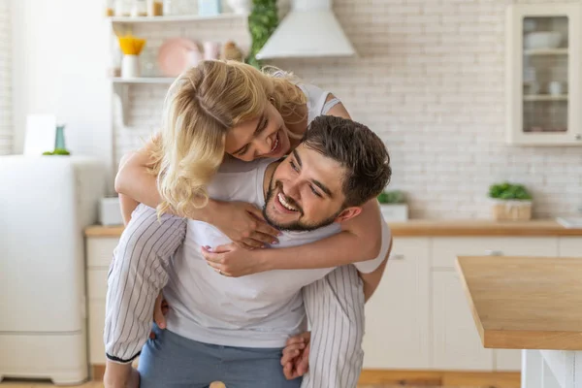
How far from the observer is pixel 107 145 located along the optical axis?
505cm

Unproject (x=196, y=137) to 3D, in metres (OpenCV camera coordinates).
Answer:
(-0.22, -0.13, 1.88)

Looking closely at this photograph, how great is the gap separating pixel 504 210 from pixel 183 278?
2878 millimetres

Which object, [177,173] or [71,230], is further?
[71,230]

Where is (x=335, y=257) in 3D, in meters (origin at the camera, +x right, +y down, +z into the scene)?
(0.11, 0.16, 2.01)

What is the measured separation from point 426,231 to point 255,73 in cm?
256

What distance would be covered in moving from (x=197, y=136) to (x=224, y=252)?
0.32m

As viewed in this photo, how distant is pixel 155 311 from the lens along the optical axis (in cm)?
225

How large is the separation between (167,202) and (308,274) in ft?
1.41

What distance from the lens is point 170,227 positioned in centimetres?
212

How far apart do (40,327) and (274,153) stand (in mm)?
2978

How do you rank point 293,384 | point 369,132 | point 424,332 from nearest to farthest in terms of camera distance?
point 369,132, point 293,384, point 424,332

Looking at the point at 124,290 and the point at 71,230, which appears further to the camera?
the point at 71,230

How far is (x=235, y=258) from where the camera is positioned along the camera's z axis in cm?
200

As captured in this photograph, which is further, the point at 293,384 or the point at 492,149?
the point at 492,149

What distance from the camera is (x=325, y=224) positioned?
1.95m

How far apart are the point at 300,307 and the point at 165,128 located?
27.6 inches

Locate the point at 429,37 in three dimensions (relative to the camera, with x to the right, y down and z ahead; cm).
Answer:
(84, -96, 484)

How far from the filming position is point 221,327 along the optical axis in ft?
7.39

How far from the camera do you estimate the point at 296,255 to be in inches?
79.2

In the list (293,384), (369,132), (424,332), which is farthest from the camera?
(424,332)

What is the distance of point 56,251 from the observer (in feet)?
14.6

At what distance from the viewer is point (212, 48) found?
478 cm
